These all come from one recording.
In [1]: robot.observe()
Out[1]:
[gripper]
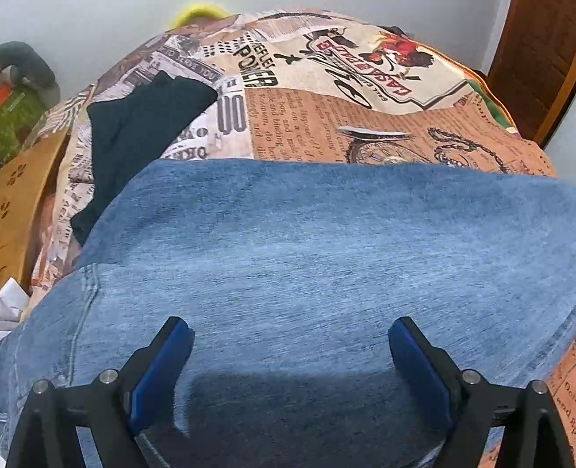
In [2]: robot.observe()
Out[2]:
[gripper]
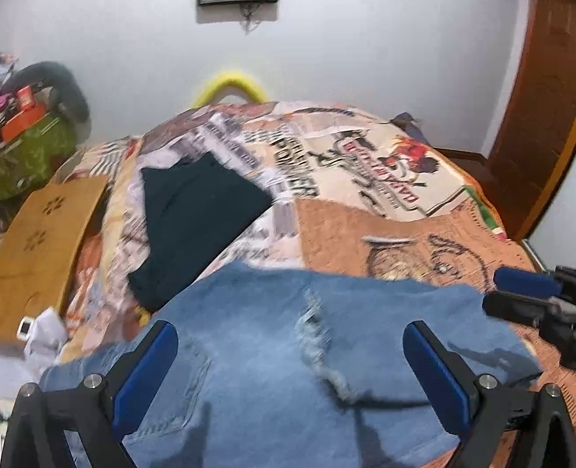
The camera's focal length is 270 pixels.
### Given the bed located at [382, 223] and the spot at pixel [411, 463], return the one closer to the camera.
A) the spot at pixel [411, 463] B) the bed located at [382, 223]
A

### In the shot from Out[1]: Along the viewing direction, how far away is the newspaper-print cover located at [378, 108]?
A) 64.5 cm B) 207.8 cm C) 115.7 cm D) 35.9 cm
D

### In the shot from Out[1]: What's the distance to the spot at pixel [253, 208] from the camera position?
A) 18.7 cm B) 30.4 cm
A

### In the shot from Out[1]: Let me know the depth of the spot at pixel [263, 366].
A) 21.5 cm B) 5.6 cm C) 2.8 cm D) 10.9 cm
D

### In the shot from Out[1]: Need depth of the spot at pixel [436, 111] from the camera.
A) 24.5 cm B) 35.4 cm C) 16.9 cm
B

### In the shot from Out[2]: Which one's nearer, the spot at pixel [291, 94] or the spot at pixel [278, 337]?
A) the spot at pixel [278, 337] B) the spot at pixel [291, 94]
A

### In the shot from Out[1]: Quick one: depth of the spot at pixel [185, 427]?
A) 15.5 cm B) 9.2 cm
B

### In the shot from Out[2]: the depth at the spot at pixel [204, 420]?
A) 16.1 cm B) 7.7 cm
A

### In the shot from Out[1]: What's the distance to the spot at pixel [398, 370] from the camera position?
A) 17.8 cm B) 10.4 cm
B

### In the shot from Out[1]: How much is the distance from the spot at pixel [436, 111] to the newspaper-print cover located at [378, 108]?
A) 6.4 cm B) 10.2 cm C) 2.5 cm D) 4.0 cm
B

